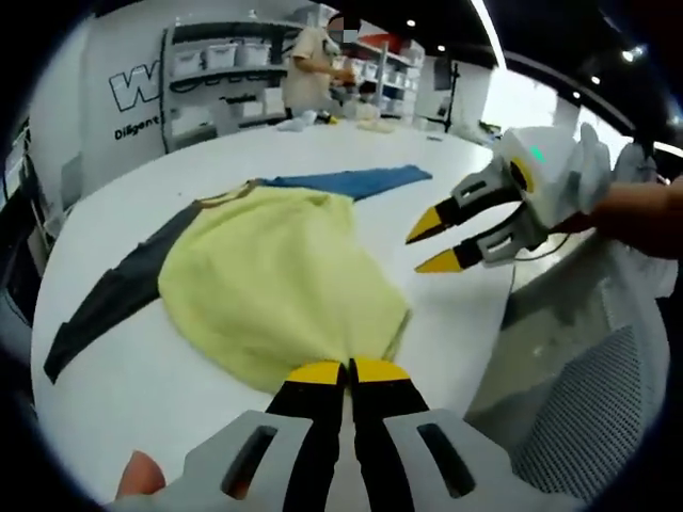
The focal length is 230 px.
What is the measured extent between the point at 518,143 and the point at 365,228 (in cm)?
24.7

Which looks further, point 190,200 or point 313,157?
point 313,157

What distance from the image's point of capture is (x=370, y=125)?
41.58 inches

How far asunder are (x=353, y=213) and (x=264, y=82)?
2.94m

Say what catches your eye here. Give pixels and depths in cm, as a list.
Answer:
- white table (448, 320): 21.5 cm

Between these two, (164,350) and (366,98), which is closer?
(164,350)

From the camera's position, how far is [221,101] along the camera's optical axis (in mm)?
1369

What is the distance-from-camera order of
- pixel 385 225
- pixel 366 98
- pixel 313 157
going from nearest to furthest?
pixel 385 225 → pixel 313 157 → pixel 366 98

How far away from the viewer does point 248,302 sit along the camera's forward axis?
169 mm

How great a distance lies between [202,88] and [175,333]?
2.75 metres

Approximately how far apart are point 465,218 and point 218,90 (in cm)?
285.8

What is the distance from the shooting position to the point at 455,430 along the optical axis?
0.149 ft

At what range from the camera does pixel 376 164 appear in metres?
0.57

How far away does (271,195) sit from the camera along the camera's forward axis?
36.8cm

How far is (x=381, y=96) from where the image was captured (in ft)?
9.42

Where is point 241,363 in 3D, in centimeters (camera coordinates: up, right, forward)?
(-8.6, -8.3, 15.2)

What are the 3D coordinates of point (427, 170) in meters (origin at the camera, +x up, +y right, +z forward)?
(0.249, 0.237, 0.602)

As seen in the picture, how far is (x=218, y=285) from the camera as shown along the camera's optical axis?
0.612ft
